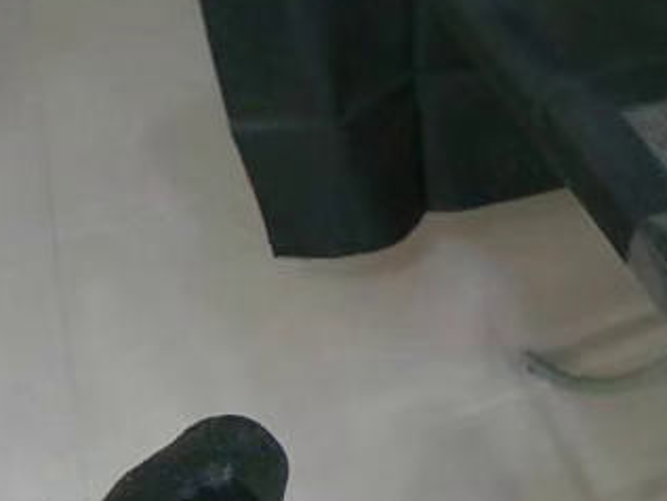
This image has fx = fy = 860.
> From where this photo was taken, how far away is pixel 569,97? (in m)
0.29 m
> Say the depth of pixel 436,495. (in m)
0.89 m
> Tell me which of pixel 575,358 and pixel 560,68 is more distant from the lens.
pixel 575,358
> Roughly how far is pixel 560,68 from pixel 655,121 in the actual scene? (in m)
0.04 m
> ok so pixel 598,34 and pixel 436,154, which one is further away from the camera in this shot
pixel 436,154
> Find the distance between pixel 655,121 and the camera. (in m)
0.27 m
